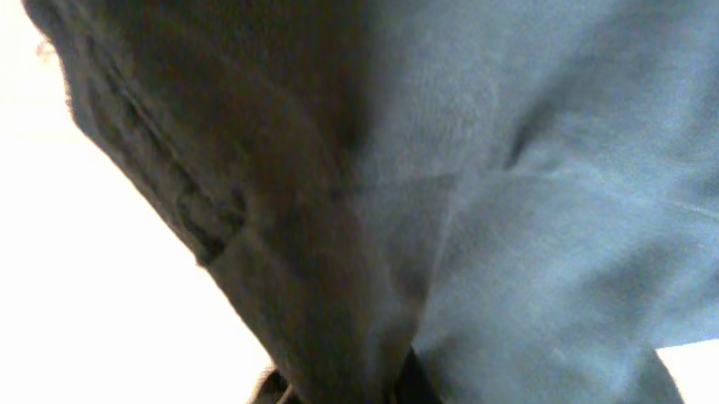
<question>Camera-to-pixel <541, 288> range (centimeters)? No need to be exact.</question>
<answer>About 17cm</answer>
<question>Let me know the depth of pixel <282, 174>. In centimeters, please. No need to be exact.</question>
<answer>About 13cm</answer>
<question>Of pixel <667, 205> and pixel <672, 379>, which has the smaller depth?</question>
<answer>Pixel <667, 205></answer>
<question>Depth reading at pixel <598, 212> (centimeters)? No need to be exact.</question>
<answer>About 15cm</answer>
